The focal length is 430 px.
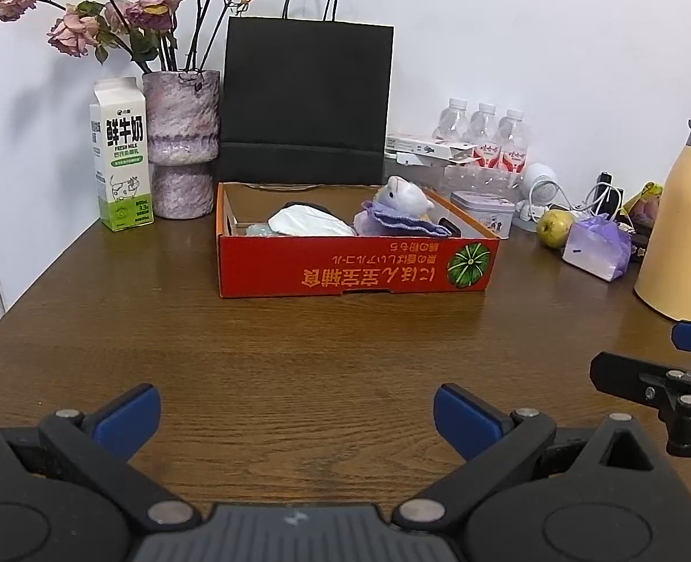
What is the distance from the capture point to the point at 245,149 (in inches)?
24.56

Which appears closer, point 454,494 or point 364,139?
point 454,494

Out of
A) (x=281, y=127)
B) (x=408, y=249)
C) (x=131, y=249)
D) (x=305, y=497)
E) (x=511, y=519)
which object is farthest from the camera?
(x=281, y=127)

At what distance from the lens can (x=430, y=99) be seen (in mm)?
737

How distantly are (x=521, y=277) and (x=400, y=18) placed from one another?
1.607ft

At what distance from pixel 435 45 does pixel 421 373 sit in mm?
611

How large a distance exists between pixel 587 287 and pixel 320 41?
54.2cm

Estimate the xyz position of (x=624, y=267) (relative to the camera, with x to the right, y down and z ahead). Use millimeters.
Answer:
(477, -23, 620)

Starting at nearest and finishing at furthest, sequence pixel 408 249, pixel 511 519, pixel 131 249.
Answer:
pixel 511 519, pixel 408 249, pixel 131 249

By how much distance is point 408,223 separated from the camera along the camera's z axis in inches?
18.67

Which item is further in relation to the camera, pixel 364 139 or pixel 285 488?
pixel 364 139

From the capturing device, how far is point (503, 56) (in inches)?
28.01

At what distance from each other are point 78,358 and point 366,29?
573 millimetres

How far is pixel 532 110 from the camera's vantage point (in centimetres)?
76.7

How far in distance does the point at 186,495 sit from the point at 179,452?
37 millimetres

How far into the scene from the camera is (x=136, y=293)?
435 millimetres

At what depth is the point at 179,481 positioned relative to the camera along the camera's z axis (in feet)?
0.771

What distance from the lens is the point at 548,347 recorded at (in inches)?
16.60

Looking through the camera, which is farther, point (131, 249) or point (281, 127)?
point (281, 127)

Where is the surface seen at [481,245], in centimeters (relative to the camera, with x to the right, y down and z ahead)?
(16.3, -4.2, 49.3)

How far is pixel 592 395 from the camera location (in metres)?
0.352

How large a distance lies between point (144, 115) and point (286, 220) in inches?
11.50

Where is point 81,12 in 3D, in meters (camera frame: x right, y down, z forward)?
(-0.335, -0.356, 0.402)
